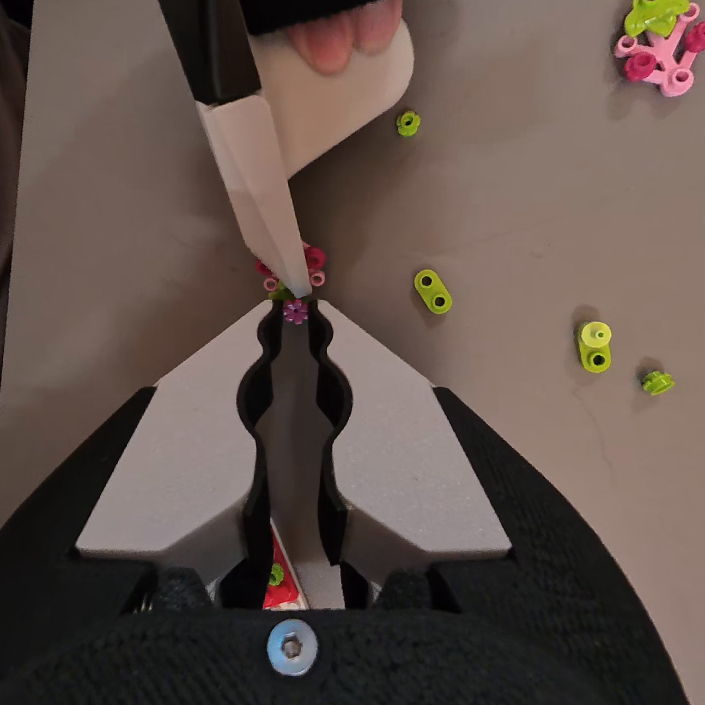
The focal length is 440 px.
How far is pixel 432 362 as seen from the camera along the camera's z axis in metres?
0.157

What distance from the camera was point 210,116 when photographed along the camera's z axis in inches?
3.84

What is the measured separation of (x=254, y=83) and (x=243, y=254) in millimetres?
73

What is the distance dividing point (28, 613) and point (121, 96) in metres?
0.183

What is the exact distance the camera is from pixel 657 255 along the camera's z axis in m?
0.147

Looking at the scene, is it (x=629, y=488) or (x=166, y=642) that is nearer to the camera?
(x=166, y=642)

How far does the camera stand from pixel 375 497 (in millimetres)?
74

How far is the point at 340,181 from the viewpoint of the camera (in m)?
0.155

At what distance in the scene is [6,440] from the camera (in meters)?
0.180

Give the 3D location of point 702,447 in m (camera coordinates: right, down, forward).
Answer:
(0.104, 0.028, 0.150)

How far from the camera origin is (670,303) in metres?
0.148

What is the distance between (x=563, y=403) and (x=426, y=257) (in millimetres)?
65

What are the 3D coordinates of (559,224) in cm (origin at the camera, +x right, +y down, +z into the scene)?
(6.4, -4.2, 14.9)

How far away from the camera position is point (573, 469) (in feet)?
0.507

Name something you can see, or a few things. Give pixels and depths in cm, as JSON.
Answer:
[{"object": "grey table", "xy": [510, 216], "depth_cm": 15.1}, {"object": "lime leaf", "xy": [655, 16], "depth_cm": 13.5}]

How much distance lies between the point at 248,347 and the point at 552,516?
0.071 metres
